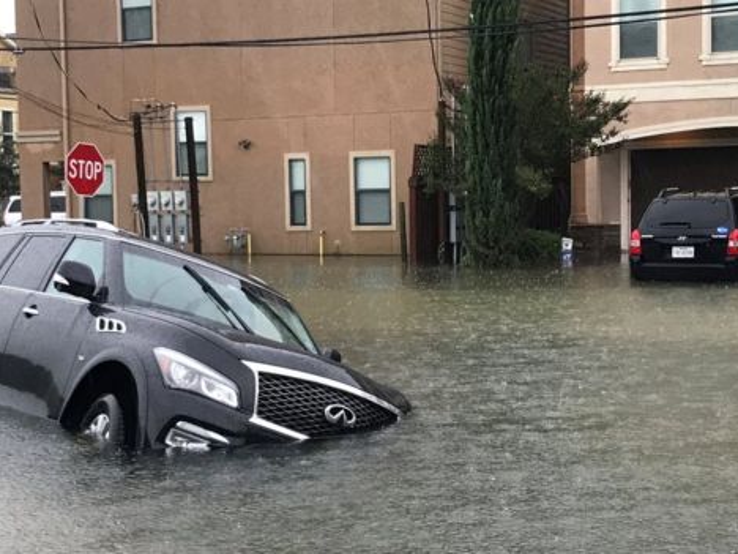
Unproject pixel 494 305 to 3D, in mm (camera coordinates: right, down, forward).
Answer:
(1844, 417, 16453)

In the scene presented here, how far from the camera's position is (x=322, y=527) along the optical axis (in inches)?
217

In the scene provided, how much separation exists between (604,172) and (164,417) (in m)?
22.3

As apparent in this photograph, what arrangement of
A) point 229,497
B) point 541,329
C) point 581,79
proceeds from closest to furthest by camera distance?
point 229,497 < point 541,329 < point 581,79

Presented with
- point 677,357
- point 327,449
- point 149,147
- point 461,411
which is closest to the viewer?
point 327,449

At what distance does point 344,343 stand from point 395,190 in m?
16.3

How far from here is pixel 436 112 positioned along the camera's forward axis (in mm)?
27365

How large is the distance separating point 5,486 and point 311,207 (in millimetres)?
23646

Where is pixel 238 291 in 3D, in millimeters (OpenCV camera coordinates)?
(-952, 104, 8222)

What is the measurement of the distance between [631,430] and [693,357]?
3495mm

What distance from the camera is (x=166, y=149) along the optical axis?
103ft

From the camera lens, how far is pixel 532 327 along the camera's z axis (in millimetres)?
13731

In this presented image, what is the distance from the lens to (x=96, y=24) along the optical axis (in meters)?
31.9

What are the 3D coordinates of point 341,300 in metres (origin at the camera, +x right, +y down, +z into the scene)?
(-0.43, 0.37, 17.46)

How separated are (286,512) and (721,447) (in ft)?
10.0

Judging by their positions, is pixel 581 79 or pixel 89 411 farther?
pixel 581 79

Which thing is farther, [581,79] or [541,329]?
[581,79]

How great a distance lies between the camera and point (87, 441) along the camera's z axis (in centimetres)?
730

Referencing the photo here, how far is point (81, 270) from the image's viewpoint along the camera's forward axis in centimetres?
748

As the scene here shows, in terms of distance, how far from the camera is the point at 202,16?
30431 millimetres

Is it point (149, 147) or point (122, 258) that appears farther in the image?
point (149, 147)

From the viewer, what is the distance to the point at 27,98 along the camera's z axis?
109ft

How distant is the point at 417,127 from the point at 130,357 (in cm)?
2185
